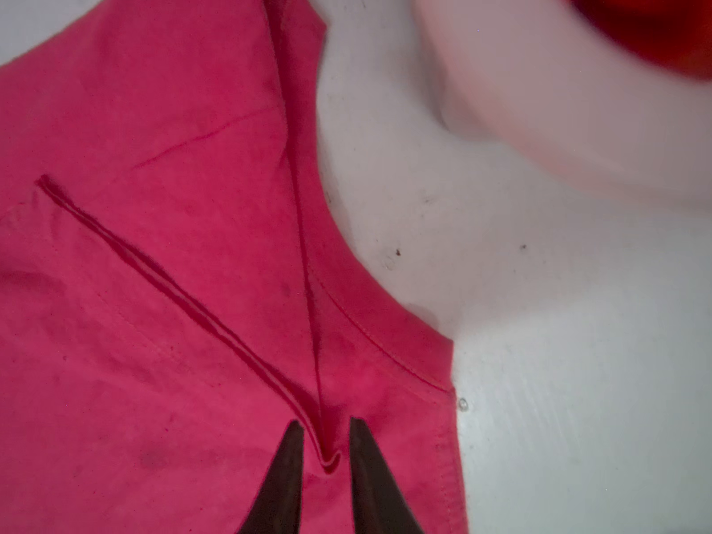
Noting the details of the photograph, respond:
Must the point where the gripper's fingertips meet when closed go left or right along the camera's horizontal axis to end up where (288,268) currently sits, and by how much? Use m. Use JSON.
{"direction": "left", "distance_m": 0.022}

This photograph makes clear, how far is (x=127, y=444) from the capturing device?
0.471 feet

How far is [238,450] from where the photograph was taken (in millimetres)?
143

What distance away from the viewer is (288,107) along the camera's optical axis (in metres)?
0.136

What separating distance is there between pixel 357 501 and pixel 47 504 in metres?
0.188

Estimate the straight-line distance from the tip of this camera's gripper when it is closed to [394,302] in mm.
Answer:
66

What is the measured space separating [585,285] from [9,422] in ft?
0.973

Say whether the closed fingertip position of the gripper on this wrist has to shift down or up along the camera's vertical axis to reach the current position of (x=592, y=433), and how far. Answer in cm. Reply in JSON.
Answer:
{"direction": "down", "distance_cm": 2.0}

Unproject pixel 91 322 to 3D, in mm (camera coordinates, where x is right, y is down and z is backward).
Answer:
(-134, 26, -139)

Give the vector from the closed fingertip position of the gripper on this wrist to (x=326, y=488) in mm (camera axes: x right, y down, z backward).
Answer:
(-4, 51, -51)

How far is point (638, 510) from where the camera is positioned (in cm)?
14.7

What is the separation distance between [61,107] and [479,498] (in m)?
0.271

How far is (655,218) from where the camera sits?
0.141m

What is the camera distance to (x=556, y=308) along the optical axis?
0.143 m

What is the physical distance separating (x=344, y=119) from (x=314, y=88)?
0.064 feet

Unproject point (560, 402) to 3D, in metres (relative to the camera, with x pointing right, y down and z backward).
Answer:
(0.091, 0.057, -0.145)

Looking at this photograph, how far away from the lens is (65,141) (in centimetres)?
13.6

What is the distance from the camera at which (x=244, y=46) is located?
13.3cm

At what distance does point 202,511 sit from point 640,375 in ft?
0.703

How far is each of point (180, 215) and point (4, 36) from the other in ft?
0.440

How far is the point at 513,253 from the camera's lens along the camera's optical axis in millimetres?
142

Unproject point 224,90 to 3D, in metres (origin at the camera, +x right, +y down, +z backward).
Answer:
(-0.062, -0.077, -0.134)
